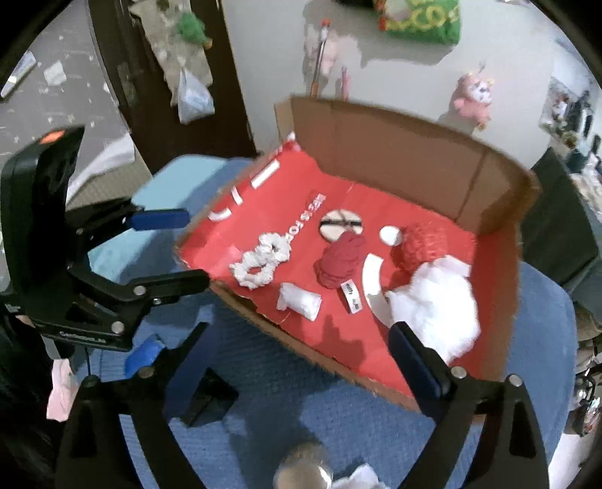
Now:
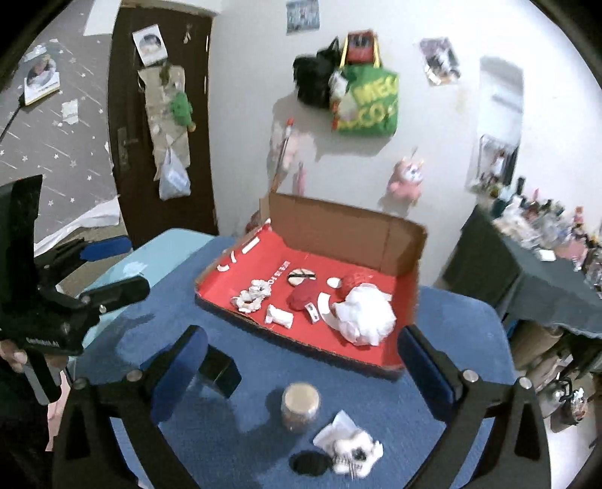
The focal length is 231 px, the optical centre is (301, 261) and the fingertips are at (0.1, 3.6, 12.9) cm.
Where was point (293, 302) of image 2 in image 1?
[324, 273]
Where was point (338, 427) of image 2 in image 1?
[356, 479]
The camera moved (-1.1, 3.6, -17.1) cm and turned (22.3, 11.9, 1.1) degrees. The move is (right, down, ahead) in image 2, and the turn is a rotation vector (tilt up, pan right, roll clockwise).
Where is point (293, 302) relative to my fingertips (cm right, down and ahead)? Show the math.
In image 1: (324, 273)
Lens distortion: small
With the camera's turn undone = (324, 273) rotated by (-22.3, -11.9, -1.1) degrees = (276, 370)
Parallax in y = 370 - 302 = 68 px
Pixels from centre = 370 - 261 = 109 px
Depth = (focal length * move down - pixels from centre * move ahead) / parallax = (231 * 3.6 - 109 * (-17.1)) / 68 = (831.6 - (-1863.9)) / 68 = 2695.5 / 68 = 39.6 cm
Right of the camera ~ -1.4 cm
Down from the camera ~ 7.3 cm
From the fingertips = (right, down, depth) - fingertips = (-1.4, 7.3, 39.6) - (0.1, 3.6, 12.9) = (-1.5, 3.7, 26.7) cm
Between the fingers? no
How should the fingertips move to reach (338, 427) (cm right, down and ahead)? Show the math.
In image 1: (356, 479)
Lens distortion: too large to triangulate
Estimated depth ~ 22.6 cm
Right of the camera ~ 4.4 cm
Down from the camera ~ 20.3 cm
From the fingertips = (right, down, depth) - fingertips = (4.4, 20.3, 22.6) - (0.1, 3.6, 12.9) = (4.3, 16.7, 9.7) cm
Between the fingers? no
